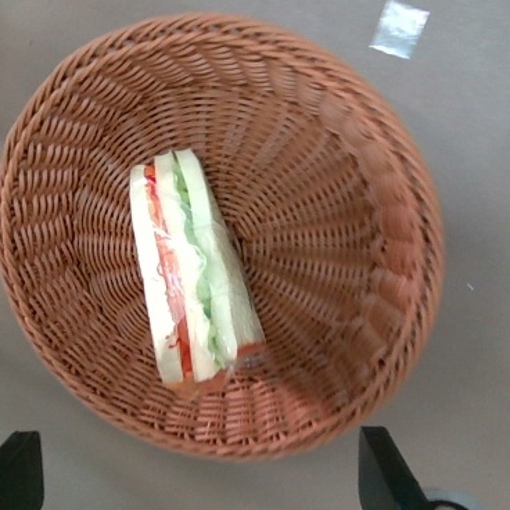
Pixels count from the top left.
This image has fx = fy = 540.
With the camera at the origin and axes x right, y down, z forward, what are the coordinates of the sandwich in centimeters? (-2.6, 2.1, 30.2)
